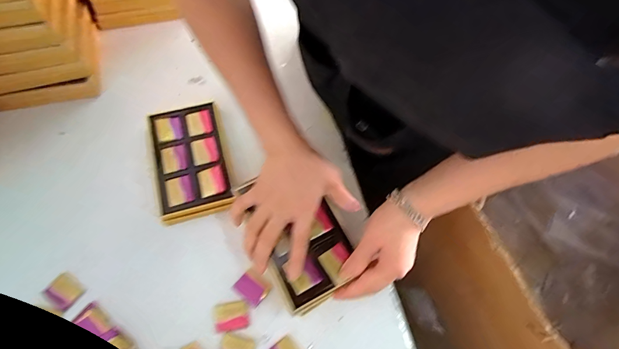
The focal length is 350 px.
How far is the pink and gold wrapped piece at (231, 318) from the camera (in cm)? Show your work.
Opposite edges: (213, 316), (249, 316)
Actual size ≈ 4.4 cm
Size in the image = 249 − 213 = 36 px
Distance = focal length × actual size ÷ size in the image = 350 × 4.4 ÷ 36 = 42.8 cm
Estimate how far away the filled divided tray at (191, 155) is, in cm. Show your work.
Opposite edges: (177, 109), (200, 216)
Actual size ≈ 15.8 cm
Size in the image = √((200 − 177)² + (216 − 109)²) = 109 px
Distance = focal length × actual size ÷ size in the image = 350 × 15.8 ÷ 109 = 50.7 cm
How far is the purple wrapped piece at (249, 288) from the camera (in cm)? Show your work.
Opposite edges: (240, 276), (264, 298)
Actual size ≈ 4.2 cm
Size in the image = √((264 − 240)² + (298 − 276)²) = 33 px
Distance = focal length × actual size ÷ size in the image = 350 × 4.2 ÷ 33 = 44.5 cm
